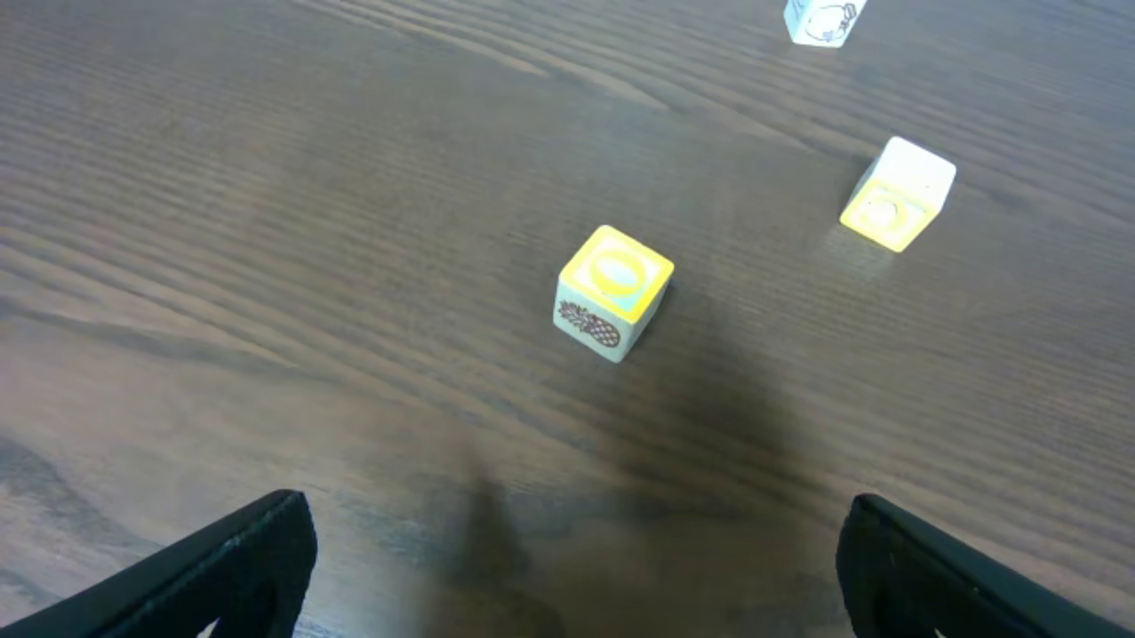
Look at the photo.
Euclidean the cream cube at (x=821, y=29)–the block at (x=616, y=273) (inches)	9
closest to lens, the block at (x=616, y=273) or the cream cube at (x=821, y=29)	block
